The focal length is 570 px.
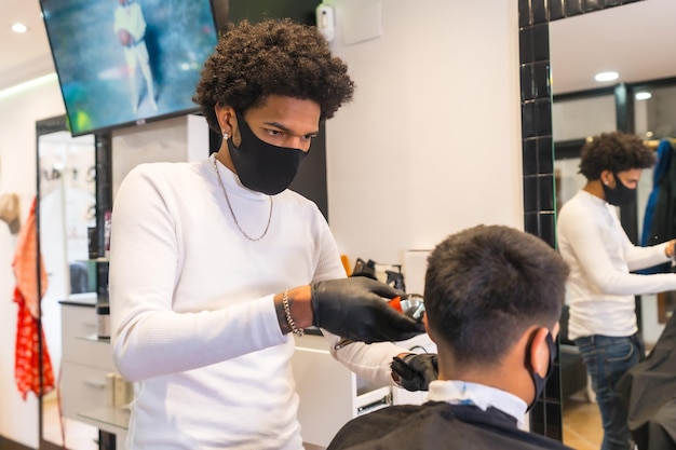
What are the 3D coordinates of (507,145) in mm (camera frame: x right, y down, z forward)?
(618, -292, 2084)

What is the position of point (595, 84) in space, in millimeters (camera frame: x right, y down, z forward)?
(857, -467, 1896)

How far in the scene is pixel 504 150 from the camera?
209 cm

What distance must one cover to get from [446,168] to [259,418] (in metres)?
1.40

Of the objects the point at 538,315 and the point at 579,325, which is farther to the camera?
the point at 579,325

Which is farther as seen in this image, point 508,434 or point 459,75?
point 459,75

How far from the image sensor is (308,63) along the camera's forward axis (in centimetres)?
115

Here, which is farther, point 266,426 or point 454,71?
point 454,71

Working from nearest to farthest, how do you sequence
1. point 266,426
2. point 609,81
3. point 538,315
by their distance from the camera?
point 538,315
point 266,426
point 609,81

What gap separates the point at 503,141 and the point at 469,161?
15 cm

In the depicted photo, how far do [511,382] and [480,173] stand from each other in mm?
1330

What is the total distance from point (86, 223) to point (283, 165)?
2.88m

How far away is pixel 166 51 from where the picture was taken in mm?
2176

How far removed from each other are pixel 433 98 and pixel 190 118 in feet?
3.20

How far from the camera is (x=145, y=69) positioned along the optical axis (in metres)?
2.27

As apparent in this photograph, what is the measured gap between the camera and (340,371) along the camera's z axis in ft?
6.02

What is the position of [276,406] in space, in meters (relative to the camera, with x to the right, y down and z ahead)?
(-0.12, 0.36, 1.13)

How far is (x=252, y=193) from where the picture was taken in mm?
1204

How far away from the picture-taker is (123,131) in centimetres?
261

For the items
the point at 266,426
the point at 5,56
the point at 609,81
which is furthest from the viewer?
the point at 5,56

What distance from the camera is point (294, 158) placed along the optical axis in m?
1.19

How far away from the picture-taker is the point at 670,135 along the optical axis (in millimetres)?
1780

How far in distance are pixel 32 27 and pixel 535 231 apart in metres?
2.81
